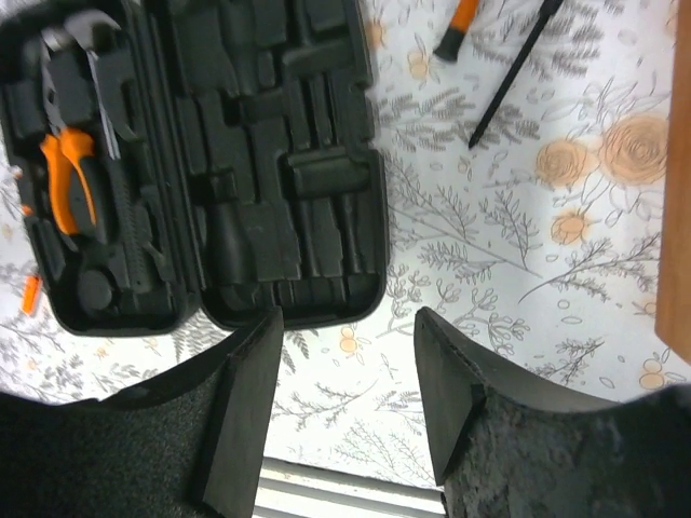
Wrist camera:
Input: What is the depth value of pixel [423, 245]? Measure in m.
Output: approx. 0.283 m
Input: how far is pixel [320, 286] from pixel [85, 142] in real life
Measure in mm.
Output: approx. 217 mm
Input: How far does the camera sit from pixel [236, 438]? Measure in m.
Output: approx. 0.093 m
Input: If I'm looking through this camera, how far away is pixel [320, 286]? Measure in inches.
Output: approx. 11.8 in
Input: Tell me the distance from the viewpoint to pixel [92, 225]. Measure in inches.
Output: approx. 13.2 in
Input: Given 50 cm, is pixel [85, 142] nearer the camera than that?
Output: yes
